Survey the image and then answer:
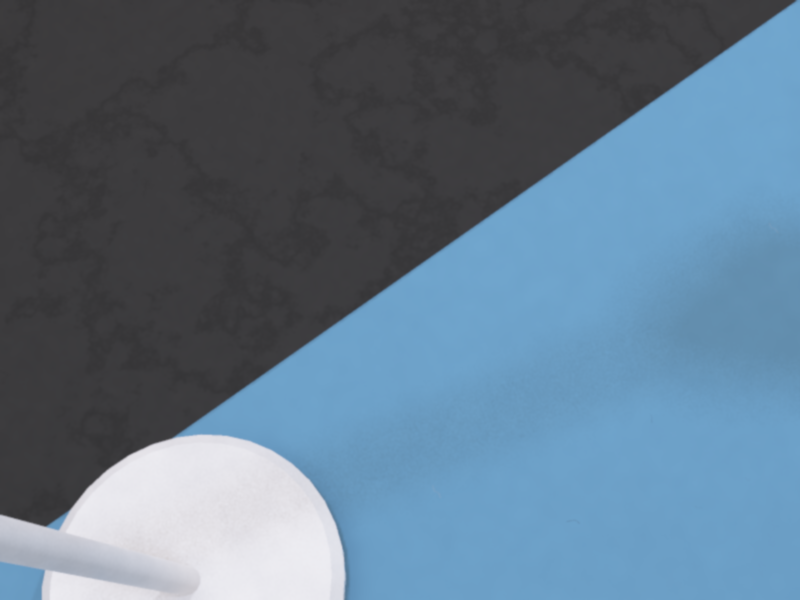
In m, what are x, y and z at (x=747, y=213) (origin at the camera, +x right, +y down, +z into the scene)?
(0.174, -0.043, 0.481)

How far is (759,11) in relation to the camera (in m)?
1.61

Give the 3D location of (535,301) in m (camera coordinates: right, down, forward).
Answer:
(0.065, 0.001, 0.461)

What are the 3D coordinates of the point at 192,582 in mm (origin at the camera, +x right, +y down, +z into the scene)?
(-82, 112, 382)

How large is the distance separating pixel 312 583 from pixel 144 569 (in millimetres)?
77

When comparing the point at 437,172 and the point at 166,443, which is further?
the point at 437,172

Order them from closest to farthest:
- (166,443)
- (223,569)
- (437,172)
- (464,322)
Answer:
(223,569) → (166,443) → (464,322) → (437,172)

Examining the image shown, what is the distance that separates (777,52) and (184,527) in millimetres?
394

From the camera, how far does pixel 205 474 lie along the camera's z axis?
1.340 feet

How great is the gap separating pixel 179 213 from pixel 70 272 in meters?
0.18

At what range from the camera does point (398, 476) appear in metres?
0.43

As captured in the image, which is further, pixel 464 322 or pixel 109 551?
pixel 464 322

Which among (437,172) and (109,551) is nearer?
(109,551)

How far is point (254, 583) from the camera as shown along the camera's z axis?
1.277ft

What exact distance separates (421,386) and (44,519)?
3.200ft

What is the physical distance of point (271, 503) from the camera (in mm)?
403

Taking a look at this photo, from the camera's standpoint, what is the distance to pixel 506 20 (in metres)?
1.60

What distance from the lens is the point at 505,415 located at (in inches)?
17.22

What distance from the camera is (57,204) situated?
145.9 centimetres

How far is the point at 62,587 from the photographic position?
389 mm

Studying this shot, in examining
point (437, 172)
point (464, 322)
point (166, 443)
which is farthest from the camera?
point (437, 172)

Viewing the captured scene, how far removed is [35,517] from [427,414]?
3.231ft

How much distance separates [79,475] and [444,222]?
62.7cm
